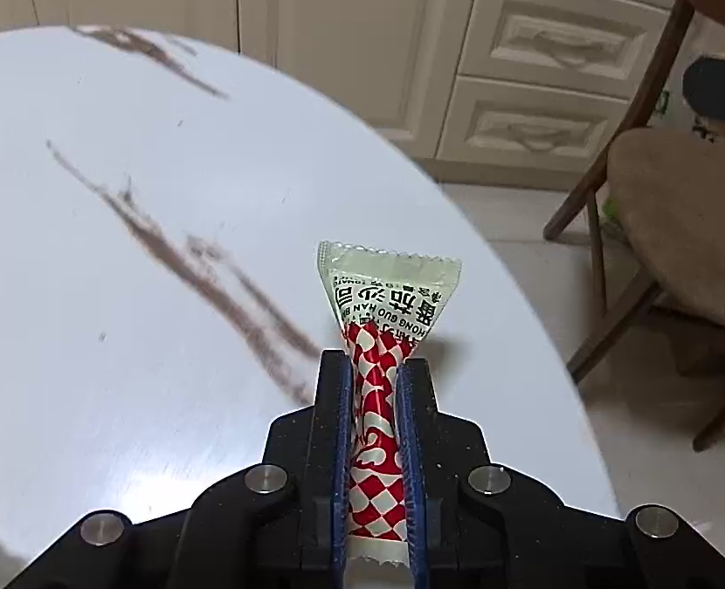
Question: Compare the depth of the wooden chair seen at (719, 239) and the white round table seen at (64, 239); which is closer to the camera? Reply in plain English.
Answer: Weighing the wooden chair seen at (719, 239) against the white round table seen at (64, 239) for camera distance, the nearer is the white round table.

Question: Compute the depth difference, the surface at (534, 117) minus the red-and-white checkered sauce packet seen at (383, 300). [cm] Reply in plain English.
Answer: Relative to the camera, the surface at (534, 117) is deeper than the red-and-white checkered sauce packet seen at (383, 300) by 91.7 centimetres.

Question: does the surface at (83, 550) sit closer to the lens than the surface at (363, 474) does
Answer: yes

